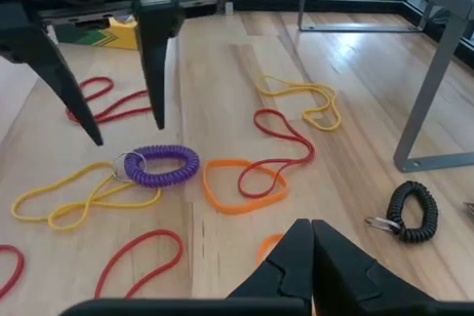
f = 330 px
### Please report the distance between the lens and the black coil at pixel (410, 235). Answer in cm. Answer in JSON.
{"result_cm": 22.1}

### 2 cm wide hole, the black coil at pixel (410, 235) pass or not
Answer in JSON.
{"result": false}

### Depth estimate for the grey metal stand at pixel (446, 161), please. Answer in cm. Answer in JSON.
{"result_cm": 29.6}

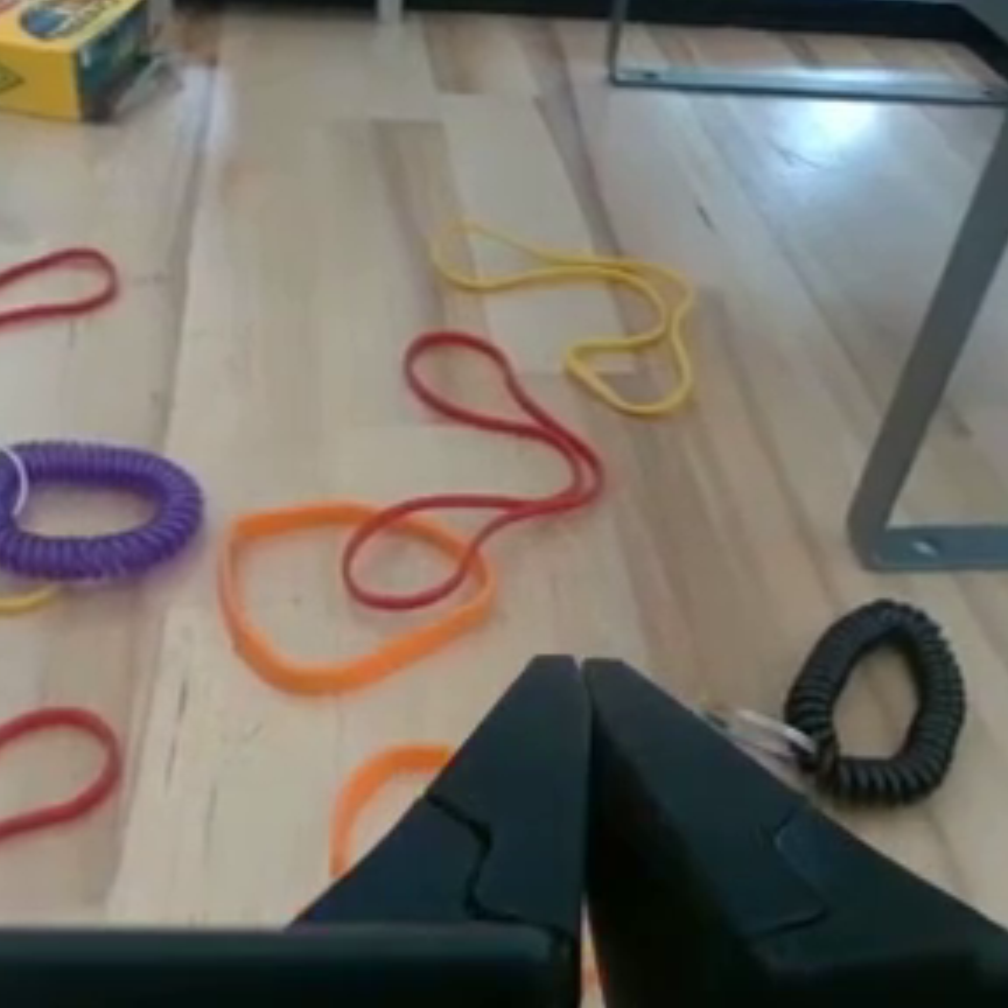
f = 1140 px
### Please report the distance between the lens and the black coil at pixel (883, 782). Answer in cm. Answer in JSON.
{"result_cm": 22.8}

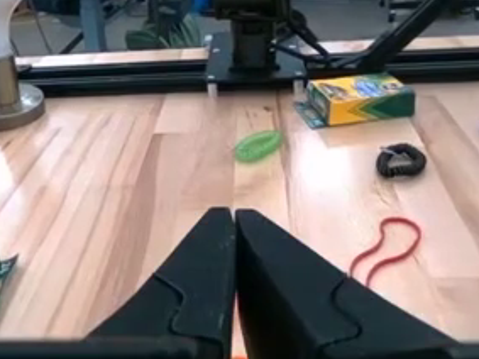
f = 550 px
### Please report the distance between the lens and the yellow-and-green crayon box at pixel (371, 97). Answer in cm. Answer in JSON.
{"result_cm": 58.5}

